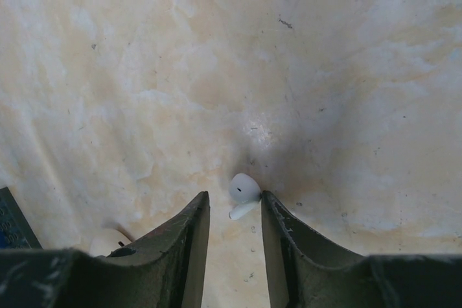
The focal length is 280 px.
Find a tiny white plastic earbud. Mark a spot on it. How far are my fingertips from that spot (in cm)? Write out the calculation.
Where the fingertips would meet: at (236, 196), depth ≈ 14.9 cm
Tiny white plastic earbud: at (244, 189), depth ≈ 15.2 cm
Forward = object depth - fingertip depth = 15.2 - 14.9 = 0.3 cm
Right of the fingertips ≈ 0.4 cm
Down from the fingertips ≈ -0.3 cm
Total distance = √(forward² + right² + down²) = √(0.3² + 0.4² + (-0.3)²) = 0.6 cm
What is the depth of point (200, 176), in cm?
17.0
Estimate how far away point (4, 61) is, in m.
0.236
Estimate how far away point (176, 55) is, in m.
0.150
